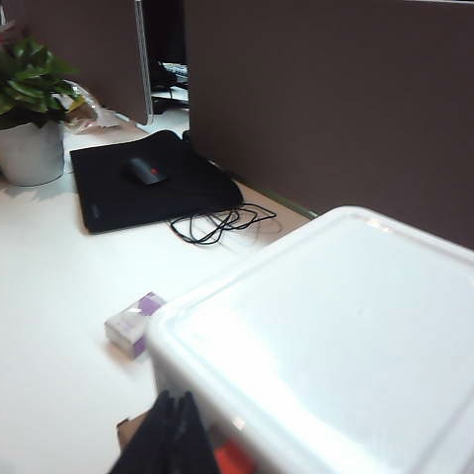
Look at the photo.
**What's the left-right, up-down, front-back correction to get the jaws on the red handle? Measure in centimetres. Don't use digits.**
Right one centimetre, then down nine centimetres, then forward four centimetres.

